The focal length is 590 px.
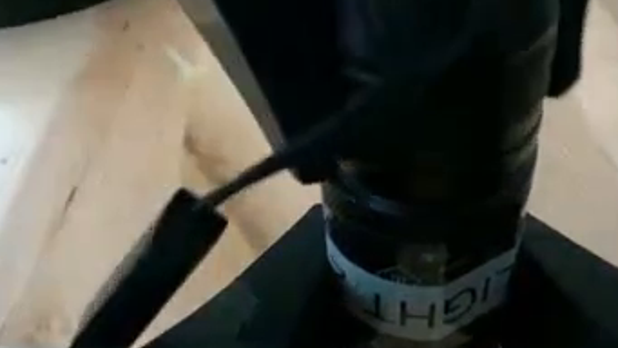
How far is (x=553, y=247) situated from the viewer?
0.083 m

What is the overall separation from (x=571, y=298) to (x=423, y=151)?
0.089 ft

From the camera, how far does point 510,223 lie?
7.2 centimetres

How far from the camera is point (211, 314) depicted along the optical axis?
0.068 m

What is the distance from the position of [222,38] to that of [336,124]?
0.015 meters

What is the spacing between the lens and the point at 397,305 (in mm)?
75

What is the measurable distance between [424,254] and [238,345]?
24mm

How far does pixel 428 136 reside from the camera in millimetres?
60

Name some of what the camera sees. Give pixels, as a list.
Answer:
- lettered band (415, 310)

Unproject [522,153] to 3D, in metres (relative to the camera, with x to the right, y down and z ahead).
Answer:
(0.024, -0.002, 0.065)

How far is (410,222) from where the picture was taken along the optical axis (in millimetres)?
67

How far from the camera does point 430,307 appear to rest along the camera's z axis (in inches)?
2.91

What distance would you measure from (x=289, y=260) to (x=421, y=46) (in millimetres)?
38

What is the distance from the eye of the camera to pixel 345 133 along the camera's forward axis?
0.063 meters

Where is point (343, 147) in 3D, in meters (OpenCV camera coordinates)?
(0.004, -0.003, 0.064)
